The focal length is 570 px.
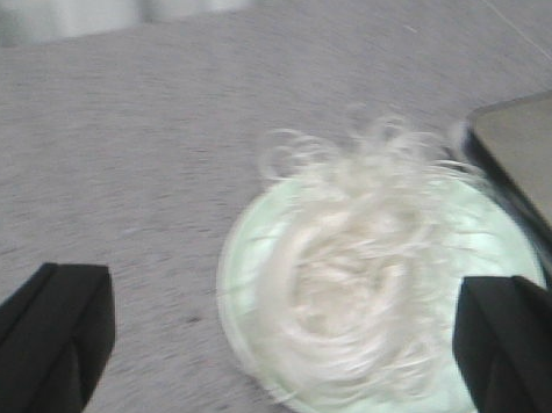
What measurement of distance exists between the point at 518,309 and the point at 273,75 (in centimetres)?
43.6

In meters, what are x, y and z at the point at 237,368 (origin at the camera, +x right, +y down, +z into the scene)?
(-0.021, 0.090, 0.323)

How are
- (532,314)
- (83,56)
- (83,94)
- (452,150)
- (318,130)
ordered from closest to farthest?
(532,314) → (452,150) → (318,130) → (83,94) → (83,56)

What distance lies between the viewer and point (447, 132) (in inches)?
17.38

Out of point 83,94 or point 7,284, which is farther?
point 83,94

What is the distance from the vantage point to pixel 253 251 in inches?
14.24

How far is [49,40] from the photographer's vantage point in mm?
564

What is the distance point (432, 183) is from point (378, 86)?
0.463 feet

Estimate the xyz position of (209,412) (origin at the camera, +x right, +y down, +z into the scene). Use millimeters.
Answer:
(-35, 108, 308)

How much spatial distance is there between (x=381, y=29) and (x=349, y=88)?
0.103 metres

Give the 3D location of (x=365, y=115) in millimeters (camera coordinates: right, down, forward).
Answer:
(74, -75, 463)

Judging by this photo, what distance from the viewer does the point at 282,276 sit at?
0.977 ft

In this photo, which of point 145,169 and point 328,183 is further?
point 145,169

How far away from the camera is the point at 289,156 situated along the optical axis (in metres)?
0.434

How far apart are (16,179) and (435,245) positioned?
0.304 meters

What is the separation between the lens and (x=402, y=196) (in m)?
0.355

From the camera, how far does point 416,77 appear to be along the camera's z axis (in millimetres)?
495

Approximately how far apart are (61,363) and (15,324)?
0.012 m

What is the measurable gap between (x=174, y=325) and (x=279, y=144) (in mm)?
167

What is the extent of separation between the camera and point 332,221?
31.8cm

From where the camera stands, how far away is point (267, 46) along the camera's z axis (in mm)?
538

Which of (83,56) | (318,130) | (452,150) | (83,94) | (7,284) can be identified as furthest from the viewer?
(83,56)
